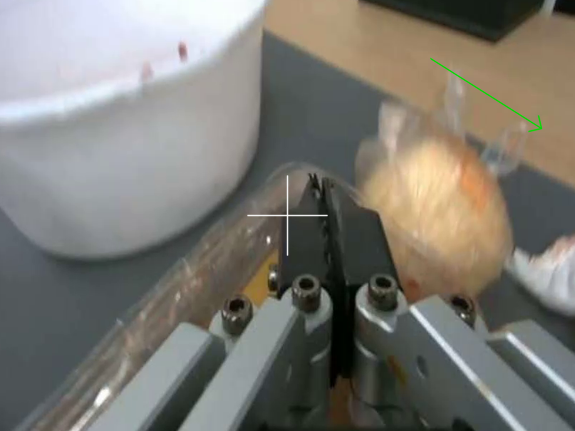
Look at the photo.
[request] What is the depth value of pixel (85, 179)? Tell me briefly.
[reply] Pixel (85, 179) lies at roughly 0.178 m from the camera.
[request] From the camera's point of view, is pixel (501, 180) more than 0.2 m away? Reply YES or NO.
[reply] YES
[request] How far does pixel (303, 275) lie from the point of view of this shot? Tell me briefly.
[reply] Pixel (303, 275) has a depth from the camera of 0.098 m.
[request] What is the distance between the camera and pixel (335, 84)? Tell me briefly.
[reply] Measured from the camera, pixel (335, 84) is 0.344 m away.
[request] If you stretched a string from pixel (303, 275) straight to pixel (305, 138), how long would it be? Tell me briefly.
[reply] Straight-line distance, pixel (303, 275) to pixel (305, 138): 0.202 m.
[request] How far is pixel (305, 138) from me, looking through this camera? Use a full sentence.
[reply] The distance from the camera to pixel (305, 138) comes out to 0.290 m.
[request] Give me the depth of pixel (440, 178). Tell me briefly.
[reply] Looking through the camera, pixel (440, 178) is about 0.168 m away.
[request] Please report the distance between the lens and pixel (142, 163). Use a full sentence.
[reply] The estimated depth of pixel (142, 163) from the camera is 0.187 m.
